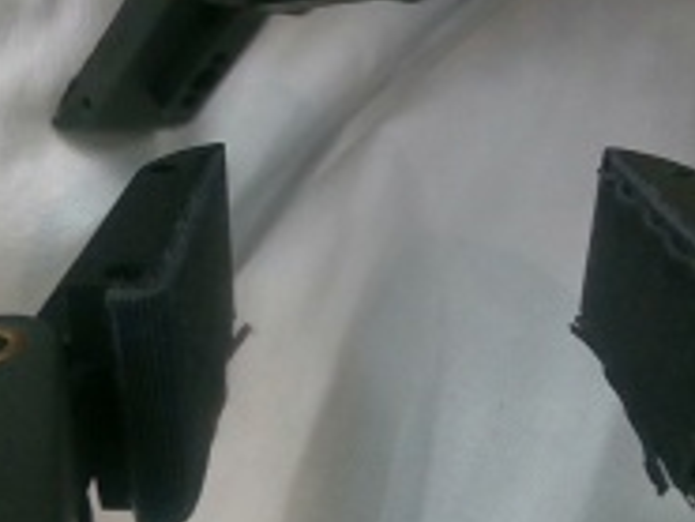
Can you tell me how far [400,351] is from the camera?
0.588 ft

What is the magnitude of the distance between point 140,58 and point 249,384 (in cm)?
7.4

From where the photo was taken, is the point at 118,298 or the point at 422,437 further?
the point at 422,437

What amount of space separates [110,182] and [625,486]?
0.405 feet

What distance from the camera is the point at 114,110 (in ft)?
0.442

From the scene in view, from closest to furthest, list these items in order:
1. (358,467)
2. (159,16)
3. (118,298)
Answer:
(118,298), (159,16), (358,467)

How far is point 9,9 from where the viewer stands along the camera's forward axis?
13.7 cm

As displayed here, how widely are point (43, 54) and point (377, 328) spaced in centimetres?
8.6

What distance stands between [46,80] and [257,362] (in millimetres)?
71

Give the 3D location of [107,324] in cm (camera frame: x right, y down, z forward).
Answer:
(-2.1, 0.6, 7.0)

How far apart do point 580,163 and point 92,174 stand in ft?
0.378

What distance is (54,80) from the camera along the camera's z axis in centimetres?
14.1

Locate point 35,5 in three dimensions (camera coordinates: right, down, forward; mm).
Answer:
(-53, -43, 139)

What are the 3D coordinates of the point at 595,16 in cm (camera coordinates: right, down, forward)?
(6.4, -6.3, 21.1)

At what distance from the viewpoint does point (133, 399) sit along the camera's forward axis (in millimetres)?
70

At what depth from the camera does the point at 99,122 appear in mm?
135

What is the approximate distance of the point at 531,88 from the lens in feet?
0.665

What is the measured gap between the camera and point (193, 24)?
131 mm

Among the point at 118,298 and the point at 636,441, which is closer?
the point at 118,298

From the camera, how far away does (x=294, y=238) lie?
18.5 centimetres

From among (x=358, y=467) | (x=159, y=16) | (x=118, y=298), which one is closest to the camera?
(x=118, y=298)

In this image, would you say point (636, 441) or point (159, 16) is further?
point (636, 441)

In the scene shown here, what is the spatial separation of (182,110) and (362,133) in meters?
0.060
